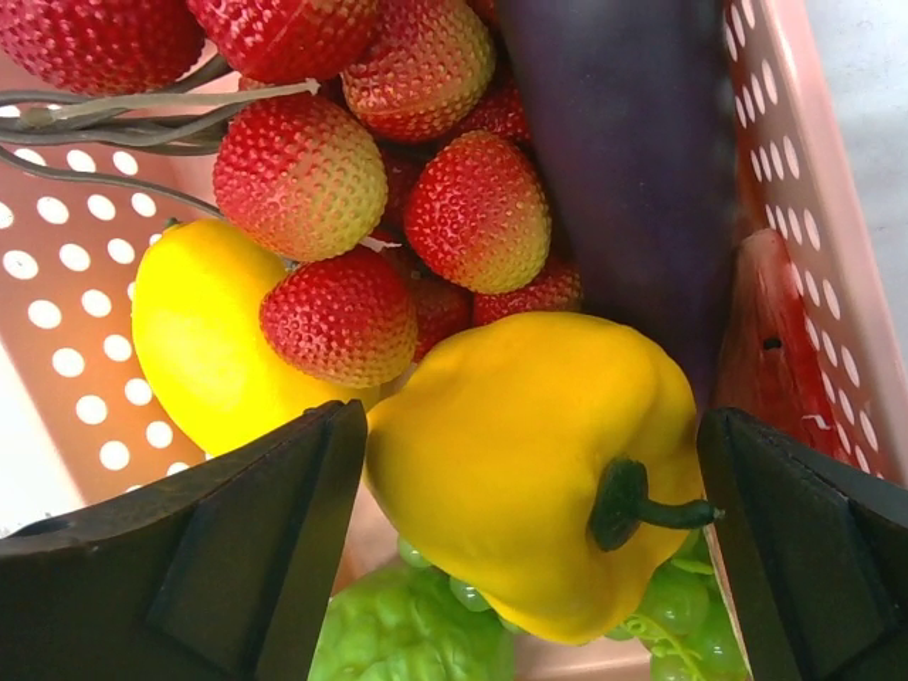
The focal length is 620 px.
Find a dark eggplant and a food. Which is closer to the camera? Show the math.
Dark eggplant: at (616, 60), depth ≈ 12.3 cm
Food: at (478, 219), depth ≈ 14.6 cm
Depths: 12.3 < 14.6
Answer: dark eggplant
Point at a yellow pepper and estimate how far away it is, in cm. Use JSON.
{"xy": [532, 432], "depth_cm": 12.7}
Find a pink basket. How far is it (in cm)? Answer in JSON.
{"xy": [48, 237], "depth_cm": 18.0}
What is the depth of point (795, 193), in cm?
12.6
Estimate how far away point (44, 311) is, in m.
0.17
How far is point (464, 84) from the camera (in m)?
0.14
